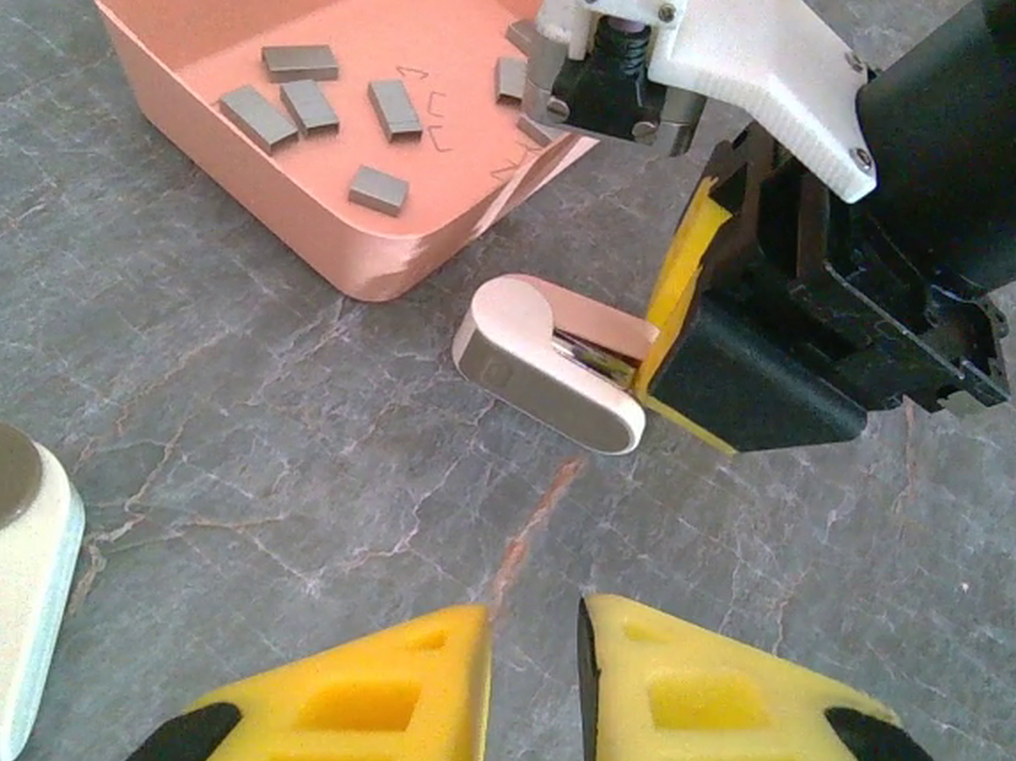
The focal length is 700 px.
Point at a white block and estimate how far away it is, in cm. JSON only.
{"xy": [13, 607], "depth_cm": 14.1}
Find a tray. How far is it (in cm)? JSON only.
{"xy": [395, 261], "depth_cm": 20.2}
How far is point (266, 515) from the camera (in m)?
0.186
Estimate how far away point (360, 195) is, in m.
0.238
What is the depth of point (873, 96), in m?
0.150
